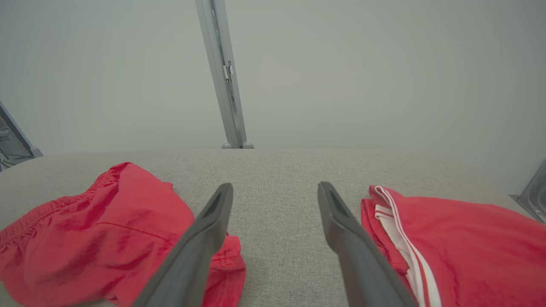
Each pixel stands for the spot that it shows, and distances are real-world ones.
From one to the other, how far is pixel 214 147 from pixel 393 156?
594 millimetres

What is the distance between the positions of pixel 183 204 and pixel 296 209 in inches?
5.47

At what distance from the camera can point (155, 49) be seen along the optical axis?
0.628 m

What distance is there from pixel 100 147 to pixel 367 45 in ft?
3.437

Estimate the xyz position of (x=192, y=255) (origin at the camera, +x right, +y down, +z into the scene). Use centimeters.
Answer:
(-2.5, 3.3, 6.7)

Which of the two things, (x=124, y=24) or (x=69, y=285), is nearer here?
(x=69, y=285)

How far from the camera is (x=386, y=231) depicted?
22.6cm

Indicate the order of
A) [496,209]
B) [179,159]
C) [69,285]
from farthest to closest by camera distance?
[179,159], [496,209], [69,285]

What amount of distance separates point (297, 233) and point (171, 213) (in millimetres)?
137

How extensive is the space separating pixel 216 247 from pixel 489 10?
0.749 meters

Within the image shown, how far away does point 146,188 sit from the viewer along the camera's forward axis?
248 mm

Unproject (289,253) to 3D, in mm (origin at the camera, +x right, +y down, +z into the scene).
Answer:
(19, 106, 222)

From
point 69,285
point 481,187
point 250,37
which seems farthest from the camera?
point 250,37

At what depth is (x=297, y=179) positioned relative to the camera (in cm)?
33.7

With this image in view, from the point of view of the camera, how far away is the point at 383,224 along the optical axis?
23.4cm

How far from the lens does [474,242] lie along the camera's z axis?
0.642 feet

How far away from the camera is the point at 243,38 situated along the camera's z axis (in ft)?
1.928

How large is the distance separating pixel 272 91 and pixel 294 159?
0.331m

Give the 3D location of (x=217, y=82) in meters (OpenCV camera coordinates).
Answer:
(-0.169, -0.223, 0.662)

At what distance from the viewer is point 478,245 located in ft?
0.628

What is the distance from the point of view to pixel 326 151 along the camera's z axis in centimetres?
42.9
